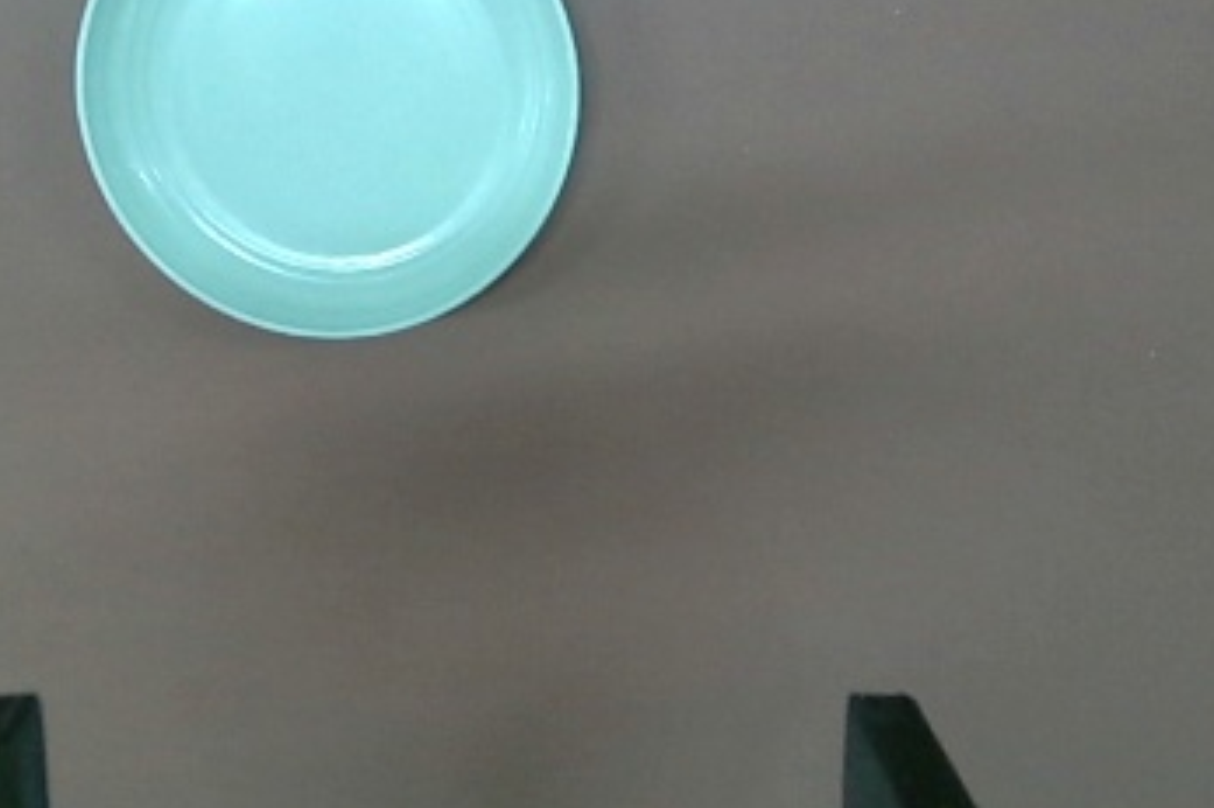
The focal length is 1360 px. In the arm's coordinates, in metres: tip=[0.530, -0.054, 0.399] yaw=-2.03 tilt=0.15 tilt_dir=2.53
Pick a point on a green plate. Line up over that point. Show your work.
Green plate: at (327, 64)
Going straight down, the gripper lands at: (530, 141)
Gap right in the picture ≈ -0.080 m
Gap up in the picture ≈ 0.032 m
Picture right, in the arm's axes = (cos(yaw), sin(yaw)) = (cos(-2.03), sin(-2.03)) = (-0.443, -0.896)
Picture up, in the arm's axes = (-sin(yaw), cos(yaw)) = (0.896, -0.443)
Move = gap right · picture right + gap up · picture up = -0.080 · (-0.443, -0.896) + 0.032 · (0.896, -0.443) = (0.064, 0.058) m
Goal = tip + move = (0.530, -0.054) + (0.064, 0.058) = (0.594, 0.004) m
Length of the move = √(0.064² + 0.058²) = 0.086 m
Lined up already (within 0.02 m)? 0.086 ≥ 0.02, so no
